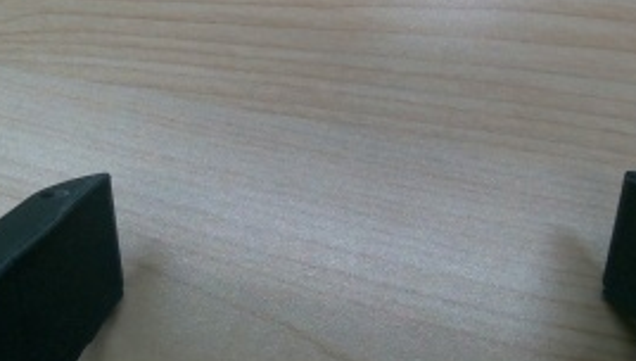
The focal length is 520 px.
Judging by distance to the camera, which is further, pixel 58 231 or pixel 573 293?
pixel 573 293

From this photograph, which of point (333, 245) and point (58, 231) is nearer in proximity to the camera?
point (58, 231)

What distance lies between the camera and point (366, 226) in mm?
103

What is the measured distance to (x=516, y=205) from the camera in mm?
105

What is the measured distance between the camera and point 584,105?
0.12 meters

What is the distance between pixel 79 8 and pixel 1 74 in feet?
0.08

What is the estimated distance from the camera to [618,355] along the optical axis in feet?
0.30

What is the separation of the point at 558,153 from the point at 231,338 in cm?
7.7

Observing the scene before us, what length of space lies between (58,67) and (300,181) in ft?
0.21

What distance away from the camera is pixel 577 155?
0.360 feet

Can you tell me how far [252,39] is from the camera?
12.3 cm

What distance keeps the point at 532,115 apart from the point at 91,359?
0.335ft

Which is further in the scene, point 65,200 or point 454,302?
point 454,302

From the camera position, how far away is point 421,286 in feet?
0.32

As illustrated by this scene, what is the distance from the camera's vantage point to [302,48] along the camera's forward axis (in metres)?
0.12

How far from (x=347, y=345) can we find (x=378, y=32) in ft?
0.24

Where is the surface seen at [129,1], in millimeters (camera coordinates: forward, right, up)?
(129, -48, 46)

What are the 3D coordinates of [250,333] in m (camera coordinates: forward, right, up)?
(0.094, -0.012, -0.028)

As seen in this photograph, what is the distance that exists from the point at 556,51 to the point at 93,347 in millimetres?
118

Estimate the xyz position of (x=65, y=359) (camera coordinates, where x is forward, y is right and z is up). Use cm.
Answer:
(7.3, -3.5, -2.5)

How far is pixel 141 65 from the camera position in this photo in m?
0.12

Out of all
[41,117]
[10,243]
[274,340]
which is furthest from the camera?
[41,117]

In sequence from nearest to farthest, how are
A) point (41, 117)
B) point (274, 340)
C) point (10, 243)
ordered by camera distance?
1. point (10, 243)
2. point (274, 340)
3. point (41, 117)
